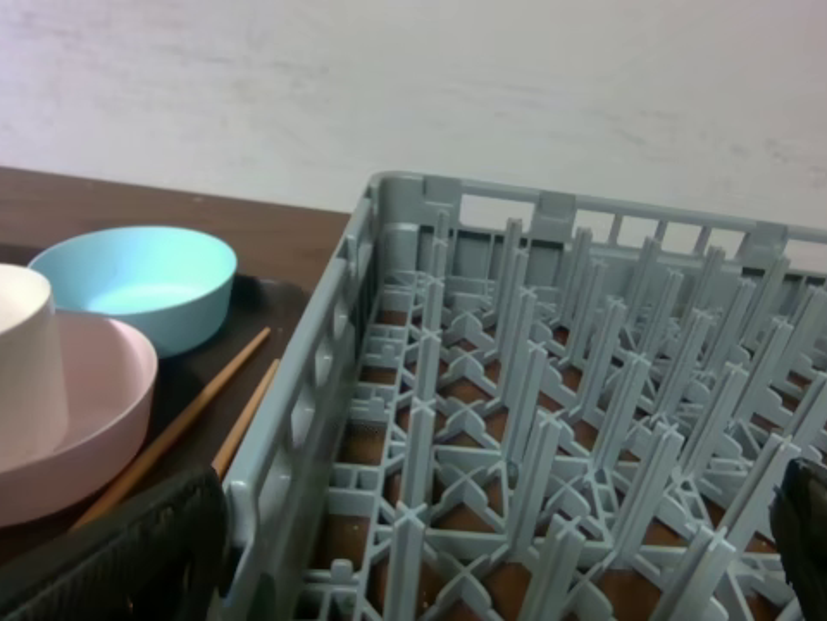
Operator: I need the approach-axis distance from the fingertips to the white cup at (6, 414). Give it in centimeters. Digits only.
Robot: 12.3
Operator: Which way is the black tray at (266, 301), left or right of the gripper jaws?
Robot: left
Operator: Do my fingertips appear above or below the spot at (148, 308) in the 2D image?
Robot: below
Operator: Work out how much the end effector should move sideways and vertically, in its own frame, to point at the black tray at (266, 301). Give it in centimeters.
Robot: left: 17.3 / down: 10.1
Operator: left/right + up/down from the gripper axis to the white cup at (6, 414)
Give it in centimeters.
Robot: left: 20.7 / down: 6.8
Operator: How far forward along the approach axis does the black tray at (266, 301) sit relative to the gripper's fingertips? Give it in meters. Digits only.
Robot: 0.317
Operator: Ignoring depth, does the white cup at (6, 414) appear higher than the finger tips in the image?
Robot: yes
